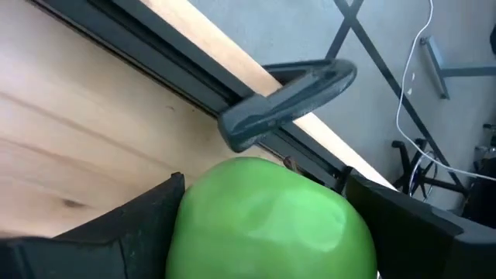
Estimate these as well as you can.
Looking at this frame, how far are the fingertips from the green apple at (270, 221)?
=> 0.035 metres.
